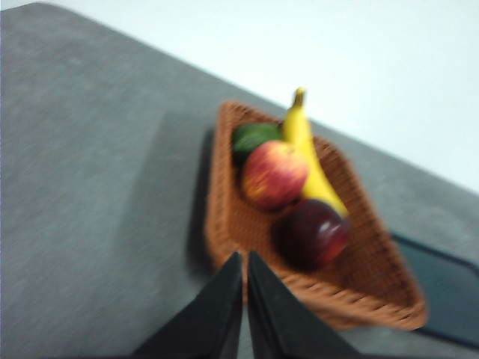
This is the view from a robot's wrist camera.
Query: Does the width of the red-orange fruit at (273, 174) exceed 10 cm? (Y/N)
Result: N
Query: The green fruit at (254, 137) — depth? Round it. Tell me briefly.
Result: 40 cm, roughly.
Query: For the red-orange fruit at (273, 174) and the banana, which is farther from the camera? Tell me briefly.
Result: Farther: the banana
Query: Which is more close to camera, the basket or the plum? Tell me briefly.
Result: Should be the basket.
